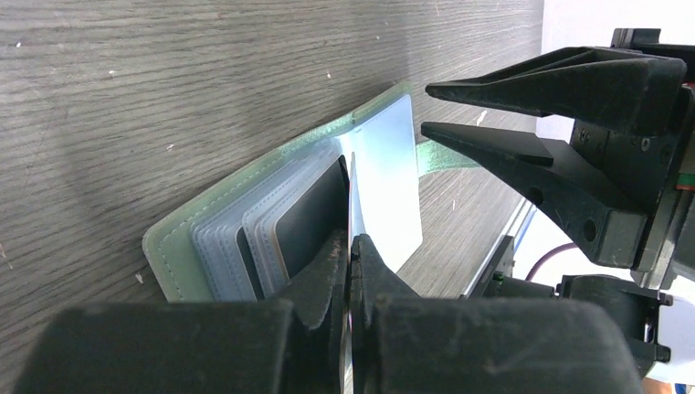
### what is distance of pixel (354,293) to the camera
about 3.5 in

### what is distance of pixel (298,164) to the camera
about 5.6 in

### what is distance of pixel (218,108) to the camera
about 4.8 in

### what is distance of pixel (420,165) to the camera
about 9.1 in

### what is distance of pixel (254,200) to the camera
about 4.8 in

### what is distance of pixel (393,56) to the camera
about 8.1 in

